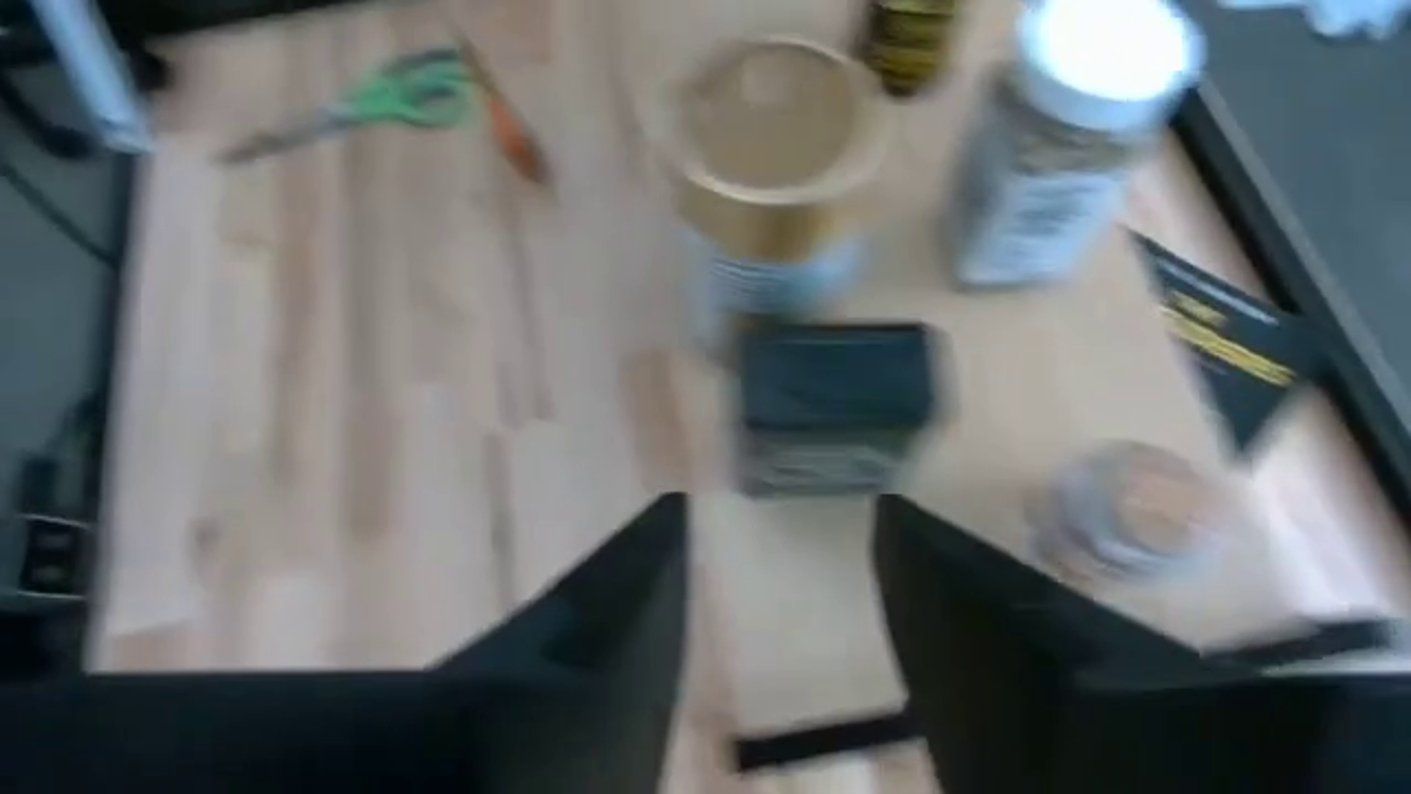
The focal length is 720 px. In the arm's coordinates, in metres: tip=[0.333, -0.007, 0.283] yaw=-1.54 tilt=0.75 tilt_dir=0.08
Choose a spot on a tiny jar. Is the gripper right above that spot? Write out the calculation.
Tiny jar: pixel (1085, 91)
Spot straight below the gripper: (767, 617)
Error right in the image ≈ 0.087 m
Error up in the image ≈ 0.127 m
Image right, in the arm's axes = (cos(yaw), sin(yaw)) = (cos(-1.54), sin(-1.54)) = (0.031, -1.000)
Image up, in the arm's axes = (-sin(yaw), cos(yaw)) = (1.000, 0.031)
Move = error right × image right + error up × image up = 0.087 × (0.031, -1.000) + 0.127 × (1.000, 0.031) = (0.130, -0.083) m
Goal = tip + move = (0.333, -0.007) + (0.130, -0.083) = (0.463, -0.090) m
Length of the move = √(0.130² + (-0.083)²) = 0.154 m
Lined up (within 0.02 m)? 0.154 ≥ 0.02, so no
